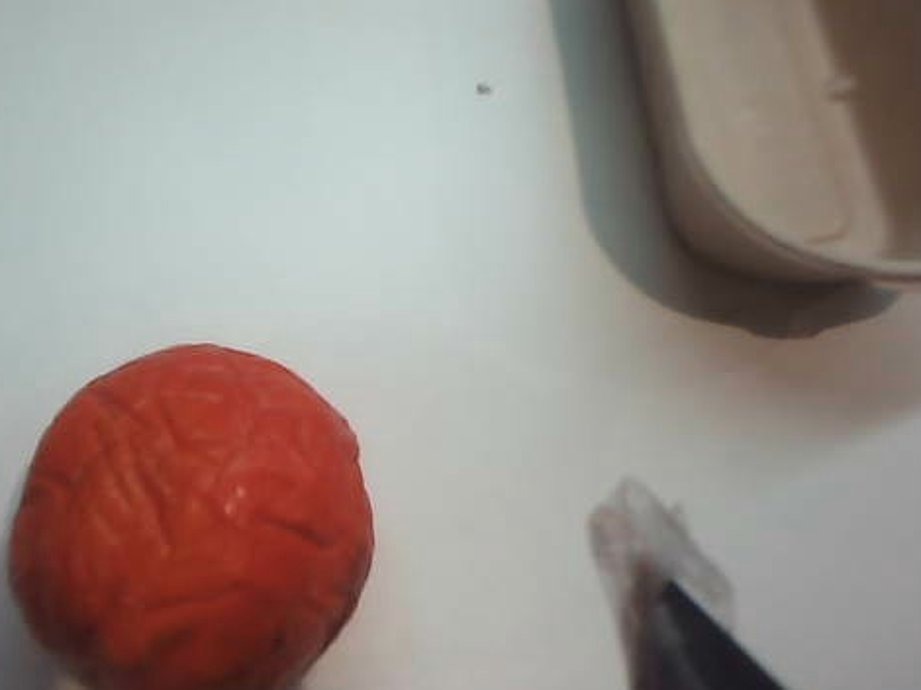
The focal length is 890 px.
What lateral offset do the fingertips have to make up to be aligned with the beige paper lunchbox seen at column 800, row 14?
Right: 6.7 in
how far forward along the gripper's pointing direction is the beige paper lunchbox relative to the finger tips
Approximately 10.7 in
